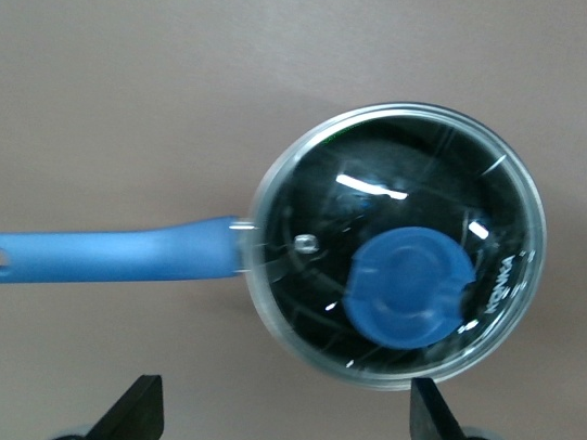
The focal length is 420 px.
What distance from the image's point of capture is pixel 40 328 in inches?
14.11

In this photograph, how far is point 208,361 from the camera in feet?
1.16

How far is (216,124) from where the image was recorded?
0.31 metres

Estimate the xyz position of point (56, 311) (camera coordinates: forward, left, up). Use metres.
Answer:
(0.354, 0.195, -0.076)

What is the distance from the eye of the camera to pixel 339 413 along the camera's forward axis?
35.6 centimetres

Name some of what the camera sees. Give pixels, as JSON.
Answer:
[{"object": "glass lid", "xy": [397, 240]}]

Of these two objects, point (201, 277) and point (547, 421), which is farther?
point (547, 421)

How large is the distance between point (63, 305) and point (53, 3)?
0.745 feet

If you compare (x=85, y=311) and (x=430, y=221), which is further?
(x=85, y=311)

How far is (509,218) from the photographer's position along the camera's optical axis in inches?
9.18

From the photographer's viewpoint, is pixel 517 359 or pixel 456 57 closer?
pixel 456 57

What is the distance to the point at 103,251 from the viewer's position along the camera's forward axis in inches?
9.30

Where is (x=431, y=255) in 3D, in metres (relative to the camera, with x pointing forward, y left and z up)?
(0.209, -0.070, -0.018)

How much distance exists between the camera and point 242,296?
0.34 m

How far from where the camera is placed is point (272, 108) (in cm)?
30.4

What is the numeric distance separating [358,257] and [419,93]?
0.474 ft

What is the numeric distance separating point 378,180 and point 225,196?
132 mm
